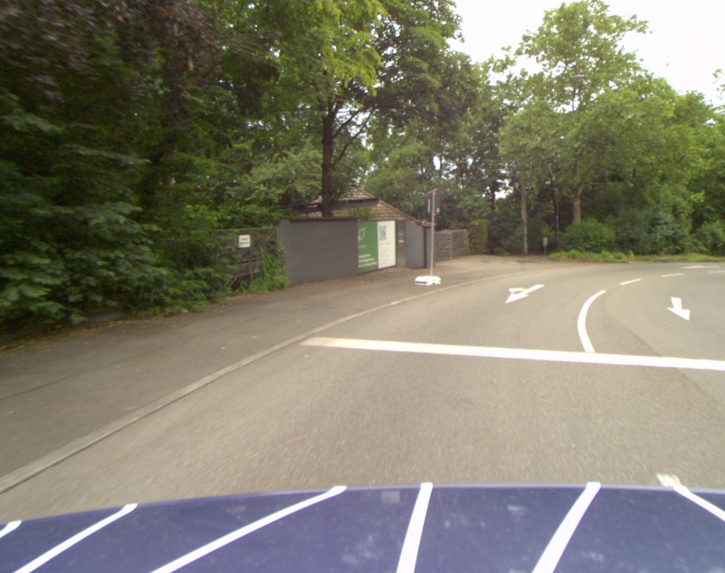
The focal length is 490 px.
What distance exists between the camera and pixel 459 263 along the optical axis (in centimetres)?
2793

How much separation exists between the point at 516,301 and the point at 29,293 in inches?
410

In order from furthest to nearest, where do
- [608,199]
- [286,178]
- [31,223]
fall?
[608,199] → [286,178] → [31,223]

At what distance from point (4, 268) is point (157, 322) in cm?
284

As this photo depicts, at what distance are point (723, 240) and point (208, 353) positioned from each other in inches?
1480

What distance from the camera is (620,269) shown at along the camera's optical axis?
994 inches

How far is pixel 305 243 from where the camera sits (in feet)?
48.5

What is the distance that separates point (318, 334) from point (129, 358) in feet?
8.65

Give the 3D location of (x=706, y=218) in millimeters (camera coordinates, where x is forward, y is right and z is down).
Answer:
(35099, 27162, -5231)

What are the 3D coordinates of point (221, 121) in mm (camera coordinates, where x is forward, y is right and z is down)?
(16641, -4484, -5482)

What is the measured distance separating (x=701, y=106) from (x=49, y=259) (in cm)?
3070

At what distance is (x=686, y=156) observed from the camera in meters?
26.2

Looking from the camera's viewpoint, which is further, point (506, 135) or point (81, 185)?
point (506, 135)

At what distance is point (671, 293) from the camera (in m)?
16.2

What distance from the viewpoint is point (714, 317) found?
11139 millimetres

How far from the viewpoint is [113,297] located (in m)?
7.77

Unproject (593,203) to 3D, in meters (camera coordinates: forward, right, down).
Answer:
(37.11, 18.80, -6.61)

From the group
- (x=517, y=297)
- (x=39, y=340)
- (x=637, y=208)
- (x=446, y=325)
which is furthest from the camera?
(x=637, y=208)

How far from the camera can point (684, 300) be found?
14406 millimetres

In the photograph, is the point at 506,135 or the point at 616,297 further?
the point at 506,135

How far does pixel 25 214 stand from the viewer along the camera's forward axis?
6079 millimetres

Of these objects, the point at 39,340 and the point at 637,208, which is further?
the point at 637,208

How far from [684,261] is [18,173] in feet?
114
